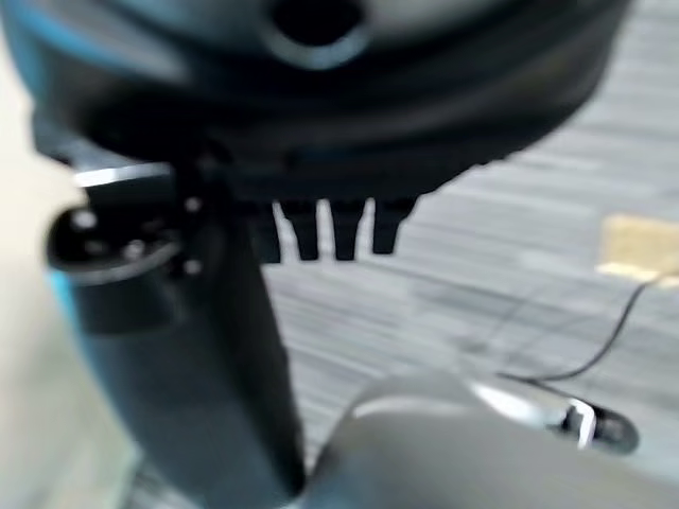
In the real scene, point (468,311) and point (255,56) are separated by 28.5 in, point to point.
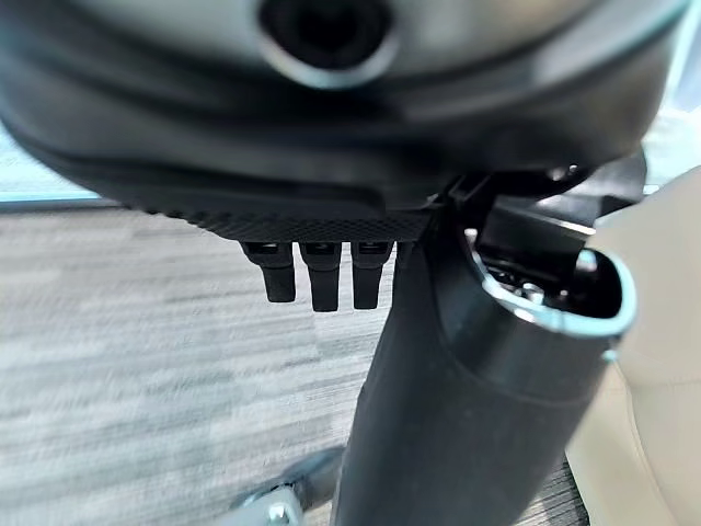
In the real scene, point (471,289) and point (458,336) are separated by 0.4 in, point to point.
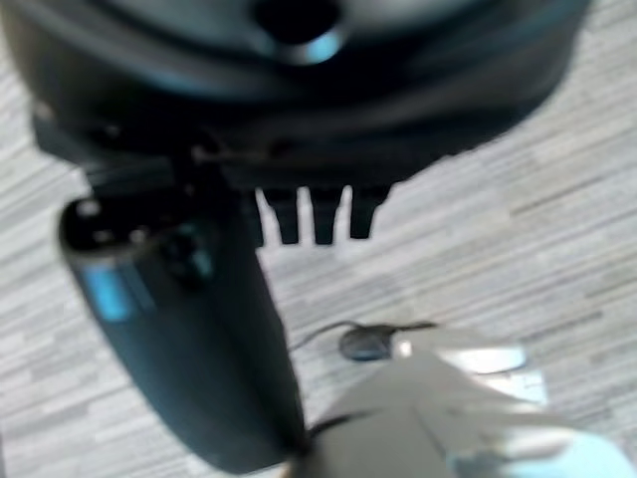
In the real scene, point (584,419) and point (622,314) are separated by 8.3 in, point to point.
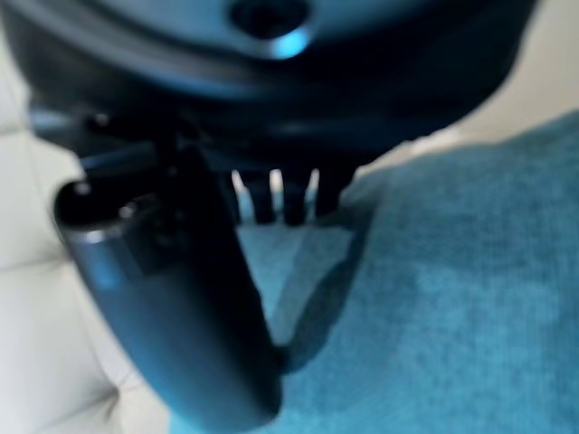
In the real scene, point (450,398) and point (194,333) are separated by 2.7 in, point to point.
